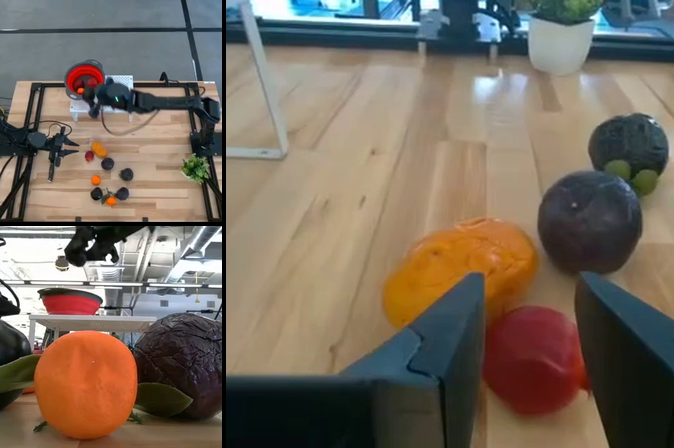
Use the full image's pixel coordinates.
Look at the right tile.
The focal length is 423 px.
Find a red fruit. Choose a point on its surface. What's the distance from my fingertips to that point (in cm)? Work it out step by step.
Where the fingertips would meet: at (537, 291), depth ≈ 11.0 cm
Red fruit: at (528, 357), depth ≈ 17.5 cm
Forward = object depth - fingertip depth = 17.5 - 11.0 = 6.5 cm
Right of the fingertips ≈ 0.3 cm
Down from the fingertips ≈ 3.9 cm
Total distance = √(forward² + right² + down²) = √(6.5² + 0.3² + 3.9²) = 7.6 cm
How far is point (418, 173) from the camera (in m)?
0.360
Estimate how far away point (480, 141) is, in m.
0.416
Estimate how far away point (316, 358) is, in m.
0.214
